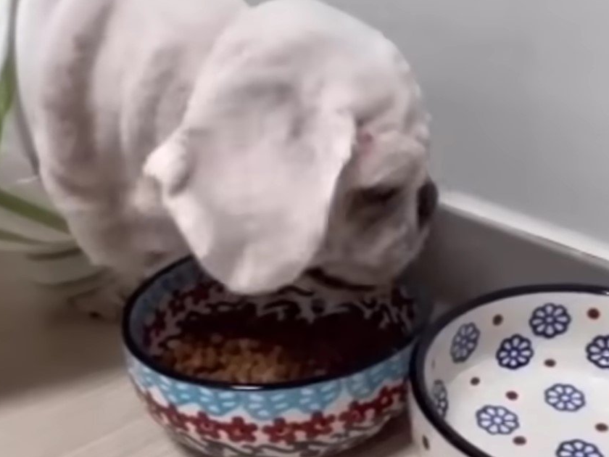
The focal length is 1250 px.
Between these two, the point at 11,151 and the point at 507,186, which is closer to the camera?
the point at 11,151

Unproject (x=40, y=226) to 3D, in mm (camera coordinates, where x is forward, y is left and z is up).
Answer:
(897, 191, 1)

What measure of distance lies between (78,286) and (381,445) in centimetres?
33

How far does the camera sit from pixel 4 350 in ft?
3.47

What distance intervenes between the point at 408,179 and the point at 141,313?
262 millimetres

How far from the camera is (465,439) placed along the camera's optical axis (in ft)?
2.64

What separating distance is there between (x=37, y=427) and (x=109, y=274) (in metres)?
0.20

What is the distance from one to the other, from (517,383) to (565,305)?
0.07 meters

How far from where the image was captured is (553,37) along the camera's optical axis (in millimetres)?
906

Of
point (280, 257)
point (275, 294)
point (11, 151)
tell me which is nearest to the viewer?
point (280, 257)

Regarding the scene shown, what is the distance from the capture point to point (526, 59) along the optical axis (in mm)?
930

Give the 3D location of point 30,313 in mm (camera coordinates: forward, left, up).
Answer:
(1121, 248, -77)

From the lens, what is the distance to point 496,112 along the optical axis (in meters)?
0.97

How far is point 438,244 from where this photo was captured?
1.05 m

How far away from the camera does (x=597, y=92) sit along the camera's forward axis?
0.90 meters

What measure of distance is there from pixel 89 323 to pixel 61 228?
0.71 ft

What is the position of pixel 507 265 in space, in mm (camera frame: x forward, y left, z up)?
(1007, -163, -30)

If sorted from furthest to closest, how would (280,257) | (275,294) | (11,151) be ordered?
(275,294), (11,151), (280,257)

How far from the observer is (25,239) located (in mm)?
917

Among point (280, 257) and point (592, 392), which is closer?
point (280, 257)

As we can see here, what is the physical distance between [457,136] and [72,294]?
0.37 meters

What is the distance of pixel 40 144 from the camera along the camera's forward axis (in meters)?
0.83
